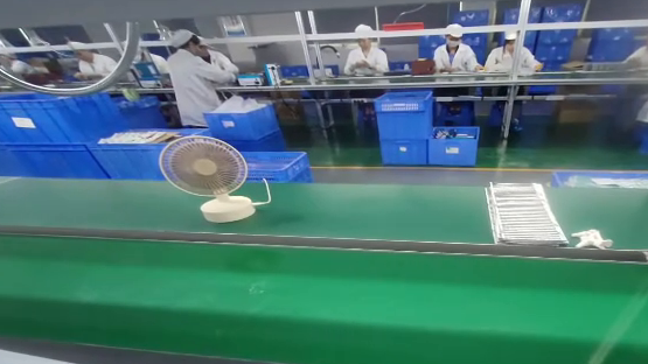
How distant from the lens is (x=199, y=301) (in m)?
0.581

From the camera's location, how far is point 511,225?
24.90 inches

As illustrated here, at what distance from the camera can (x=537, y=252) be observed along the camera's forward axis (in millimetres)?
544

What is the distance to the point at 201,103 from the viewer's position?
4.425m

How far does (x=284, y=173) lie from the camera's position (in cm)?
228.6

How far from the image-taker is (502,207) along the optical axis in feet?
2.362

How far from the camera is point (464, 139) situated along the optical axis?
11.407 ft

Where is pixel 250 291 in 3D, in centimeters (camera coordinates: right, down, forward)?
(-12.0, 23.0, 58.0)

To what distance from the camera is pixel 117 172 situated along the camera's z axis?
111.25 inches

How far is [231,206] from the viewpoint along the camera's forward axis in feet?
2.963
